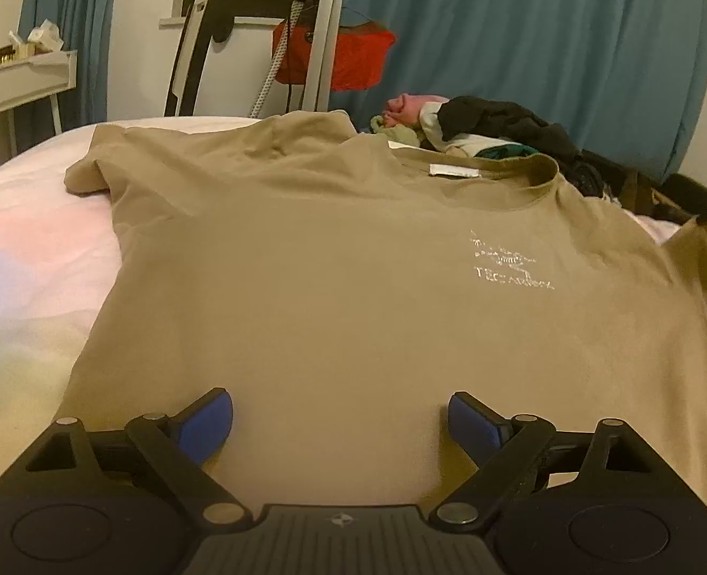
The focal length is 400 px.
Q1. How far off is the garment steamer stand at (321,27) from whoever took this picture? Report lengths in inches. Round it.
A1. 32 inches or so.

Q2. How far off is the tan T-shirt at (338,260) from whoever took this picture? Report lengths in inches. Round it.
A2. 10 inches or so.

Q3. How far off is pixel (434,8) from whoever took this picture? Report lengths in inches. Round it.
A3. 47 inches or so.

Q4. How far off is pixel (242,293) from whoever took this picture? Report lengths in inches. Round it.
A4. 8 inches or so.

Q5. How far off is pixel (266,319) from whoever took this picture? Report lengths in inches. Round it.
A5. 8 inches or so.

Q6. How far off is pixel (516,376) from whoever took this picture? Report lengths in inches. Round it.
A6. 8 inches or so.

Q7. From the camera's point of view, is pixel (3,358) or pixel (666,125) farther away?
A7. Pixel (666,125) is deeper.

